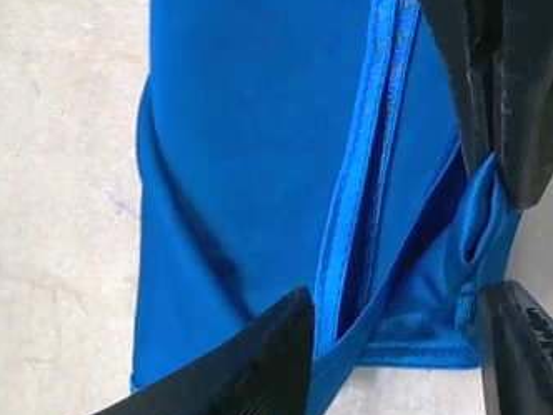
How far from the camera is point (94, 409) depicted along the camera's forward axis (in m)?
0.27

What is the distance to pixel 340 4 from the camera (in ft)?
0.69

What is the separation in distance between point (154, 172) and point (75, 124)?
0.04m

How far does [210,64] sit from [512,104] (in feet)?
0.41

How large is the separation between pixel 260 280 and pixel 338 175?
41 millimetres

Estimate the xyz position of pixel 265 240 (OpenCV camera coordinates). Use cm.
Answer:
(-0.2, 1.0, 22.7)

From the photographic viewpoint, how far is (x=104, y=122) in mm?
258

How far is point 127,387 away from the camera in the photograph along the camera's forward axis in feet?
0.86

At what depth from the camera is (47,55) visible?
267 millimetres

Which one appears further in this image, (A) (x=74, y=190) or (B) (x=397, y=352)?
(A) (x=74, y=190)

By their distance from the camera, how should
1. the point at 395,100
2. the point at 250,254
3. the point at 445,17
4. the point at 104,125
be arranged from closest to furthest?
the point at 445,17 → the point at 395,100 → the point at 250,254 → the point at 104,125

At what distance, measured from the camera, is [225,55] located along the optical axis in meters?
0.23

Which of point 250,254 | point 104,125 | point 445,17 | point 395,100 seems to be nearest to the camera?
point 445,17

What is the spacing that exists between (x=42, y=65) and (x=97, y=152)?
37mm

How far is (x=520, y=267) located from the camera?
0.647 feet

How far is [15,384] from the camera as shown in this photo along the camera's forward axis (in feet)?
0.93

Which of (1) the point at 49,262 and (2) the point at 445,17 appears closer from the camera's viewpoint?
(2) the point at 445,17

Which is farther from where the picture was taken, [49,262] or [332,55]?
[49,262]

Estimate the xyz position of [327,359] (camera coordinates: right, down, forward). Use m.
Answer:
(0.015, 0.042, 0.205)

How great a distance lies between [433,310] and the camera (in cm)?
19.6

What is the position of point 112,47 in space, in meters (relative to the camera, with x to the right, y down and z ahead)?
(-0.053, -0.054, 0.255)

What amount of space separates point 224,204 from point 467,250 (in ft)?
0.31

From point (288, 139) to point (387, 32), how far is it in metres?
0.04
